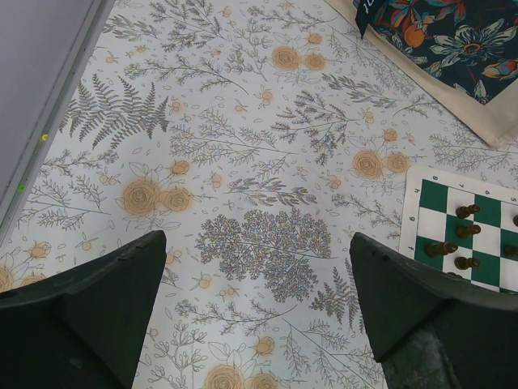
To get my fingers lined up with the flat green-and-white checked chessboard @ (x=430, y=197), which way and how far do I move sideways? right: 21.8 cm
